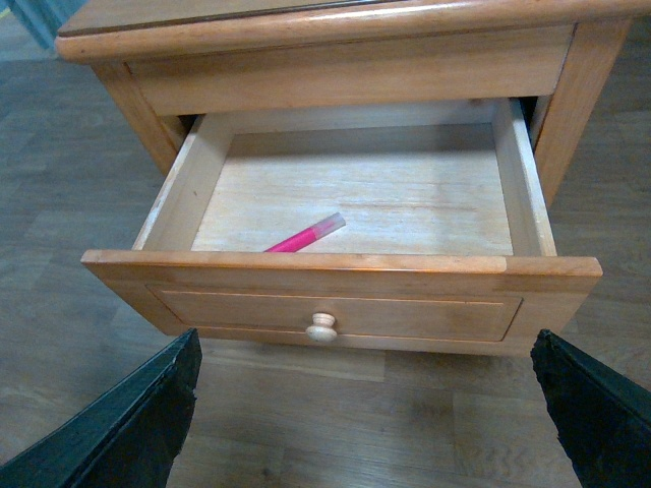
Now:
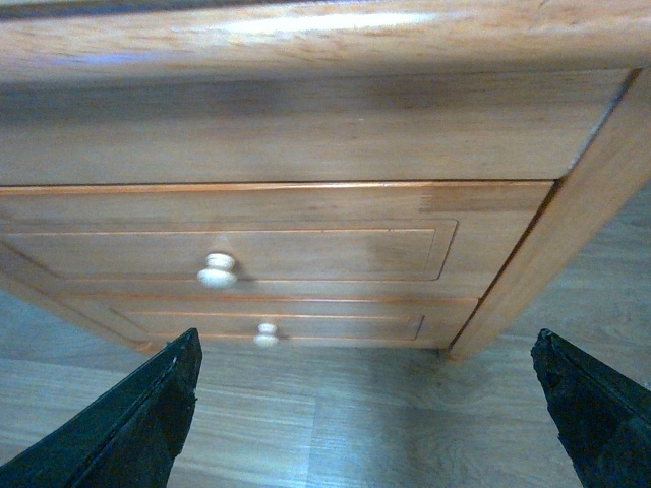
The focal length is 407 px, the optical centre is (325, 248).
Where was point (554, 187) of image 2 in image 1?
[548, 104]
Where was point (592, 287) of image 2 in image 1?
[608, 237]
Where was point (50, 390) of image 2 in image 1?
hidden
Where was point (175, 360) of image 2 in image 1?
on the gripper
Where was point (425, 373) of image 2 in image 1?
hidden
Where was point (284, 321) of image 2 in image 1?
hidden
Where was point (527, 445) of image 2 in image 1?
hidden
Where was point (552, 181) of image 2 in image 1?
[545, 95]
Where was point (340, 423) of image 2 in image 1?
hidden
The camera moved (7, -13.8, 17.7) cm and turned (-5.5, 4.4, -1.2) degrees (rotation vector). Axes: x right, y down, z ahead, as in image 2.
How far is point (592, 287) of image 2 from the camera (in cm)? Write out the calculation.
Same point in image 1: (608, 237)
Lens distortion: small
Corrected for the turn = (608, 237) rotated by (5.5, -4.4, 1.2) degrees = (566, 205)
Parallax in y = 205 - 287 = -82 px
Pixels from centre = 205 - 248 = -43 px
Depth = (focal length * move down - pixels from centre * move ahead) / parallax = (407 * (-13.8) - (-43) * 17.7) / (-82) = (-5616.6 - (-761.1)) / (-82) = -4855.5 / (-82) = 59.2 cm
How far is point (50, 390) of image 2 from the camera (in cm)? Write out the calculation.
Same point in image 1: hidden, so can't triangulate
Depth by eye ~ 58.1 cm
